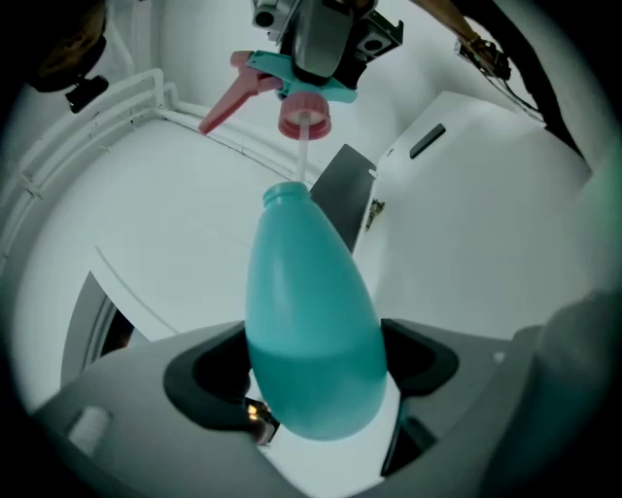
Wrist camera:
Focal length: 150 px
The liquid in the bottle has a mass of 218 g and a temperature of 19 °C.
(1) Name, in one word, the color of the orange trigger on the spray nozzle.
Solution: Pink
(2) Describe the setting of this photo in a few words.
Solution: A white-walled room with pipes
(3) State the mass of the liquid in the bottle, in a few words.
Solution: 218 g
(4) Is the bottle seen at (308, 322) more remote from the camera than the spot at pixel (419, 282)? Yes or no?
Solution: no
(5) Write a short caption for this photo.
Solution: Gripper holding an opened spray bottle
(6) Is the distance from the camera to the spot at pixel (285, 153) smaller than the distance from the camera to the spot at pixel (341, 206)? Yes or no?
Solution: no
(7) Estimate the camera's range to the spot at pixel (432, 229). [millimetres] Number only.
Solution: 243
